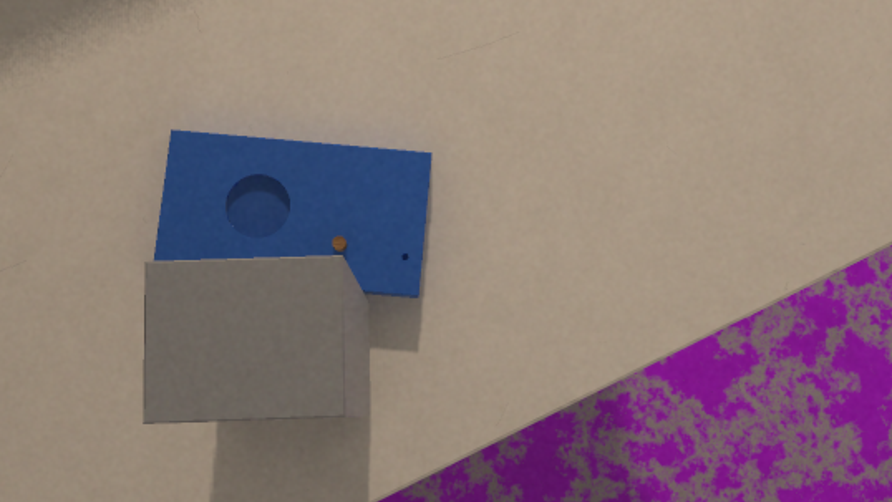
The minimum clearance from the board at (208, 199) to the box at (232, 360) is 0.005 m.
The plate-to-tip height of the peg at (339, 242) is 0.009 m.
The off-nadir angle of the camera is 8 deg.
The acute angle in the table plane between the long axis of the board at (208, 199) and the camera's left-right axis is 5 deg.
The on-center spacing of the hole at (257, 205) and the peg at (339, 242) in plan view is 0.055 m.
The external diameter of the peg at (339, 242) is 0.008 m.
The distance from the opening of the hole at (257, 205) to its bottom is 0.005 m.
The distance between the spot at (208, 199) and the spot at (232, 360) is 0.231 m.
